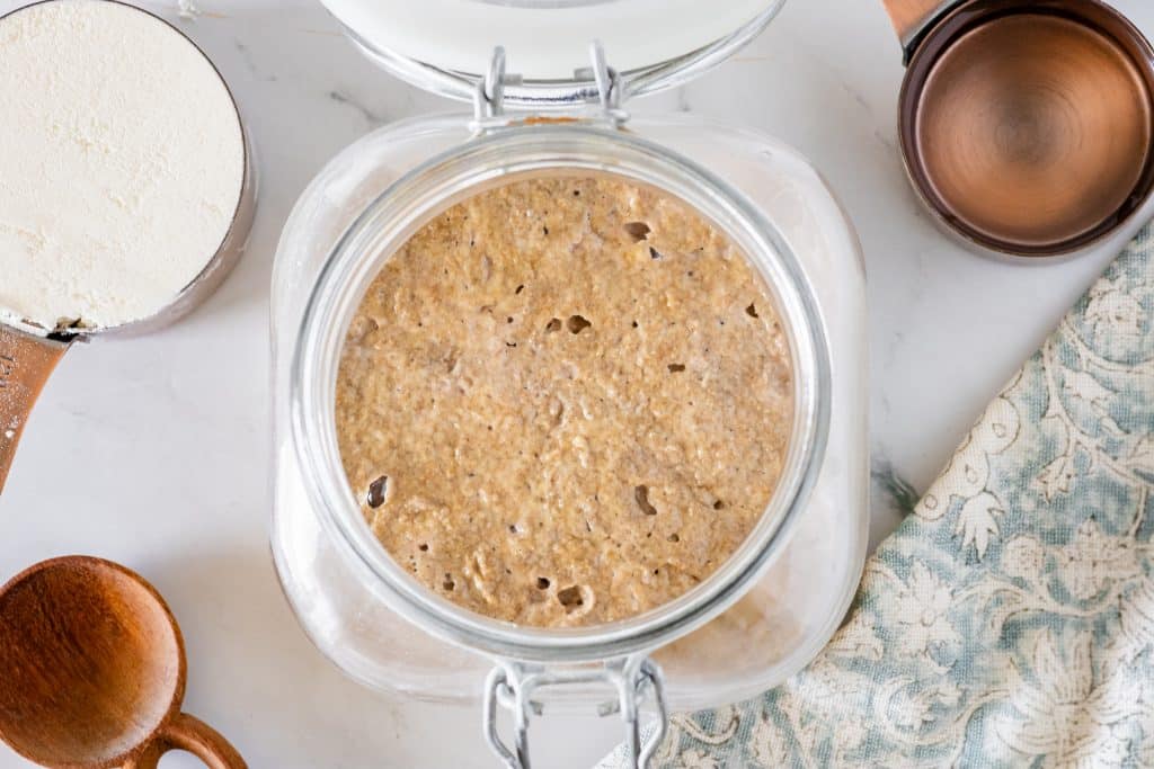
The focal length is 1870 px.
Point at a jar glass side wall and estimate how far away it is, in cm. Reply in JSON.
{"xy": [698, 653], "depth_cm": 36.3}
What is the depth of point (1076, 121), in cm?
42.8
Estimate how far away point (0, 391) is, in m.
0.43
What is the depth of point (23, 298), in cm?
41.7
